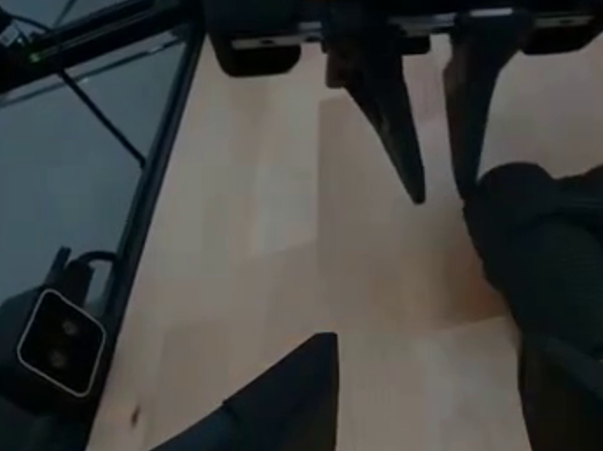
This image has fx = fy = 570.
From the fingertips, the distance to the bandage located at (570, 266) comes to 0.113 meters.
